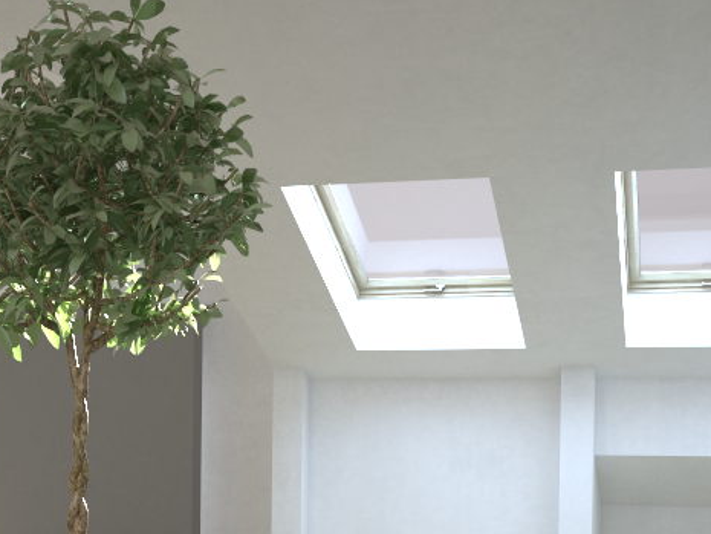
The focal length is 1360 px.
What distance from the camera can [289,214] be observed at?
7186mm

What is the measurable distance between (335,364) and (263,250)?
4.77 ft

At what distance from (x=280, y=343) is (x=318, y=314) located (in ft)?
1.66

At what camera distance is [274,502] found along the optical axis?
8735mm

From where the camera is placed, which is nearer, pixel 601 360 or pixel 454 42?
pixel 454 42

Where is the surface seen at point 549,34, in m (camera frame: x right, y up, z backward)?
(0.78, 0.93, -5.78)

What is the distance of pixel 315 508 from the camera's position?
8.84 metres

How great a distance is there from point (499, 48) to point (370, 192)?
190cm

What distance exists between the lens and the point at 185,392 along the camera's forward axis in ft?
31.9

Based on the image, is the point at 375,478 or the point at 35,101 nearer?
the point at 35,101

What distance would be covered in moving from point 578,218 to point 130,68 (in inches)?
186

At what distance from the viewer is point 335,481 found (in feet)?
29.0

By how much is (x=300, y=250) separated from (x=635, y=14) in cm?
249

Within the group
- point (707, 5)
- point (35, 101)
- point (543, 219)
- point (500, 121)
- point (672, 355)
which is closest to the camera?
point (35, 101)

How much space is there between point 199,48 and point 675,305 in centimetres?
348

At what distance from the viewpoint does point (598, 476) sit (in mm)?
8796

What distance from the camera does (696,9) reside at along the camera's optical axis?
18.3 ft

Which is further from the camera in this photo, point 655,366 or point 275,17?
point 655,366

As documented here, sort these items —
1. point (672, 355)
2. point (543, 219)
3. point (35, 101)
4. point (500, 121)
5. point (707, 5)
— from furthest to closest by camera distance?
point (672, 355), point (543, 219), point (500, 121), point (707, 5), point (35, 101)

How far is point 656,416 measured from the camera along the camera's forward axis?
843 cm

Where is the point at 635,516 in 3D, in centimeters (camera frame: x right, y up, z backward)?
(191, -169, -918)

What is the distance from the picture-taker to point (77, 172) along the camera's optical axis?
2.50m

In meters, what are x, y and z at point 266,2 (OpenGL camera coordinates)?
(-0.37, 1.06, -5.76)
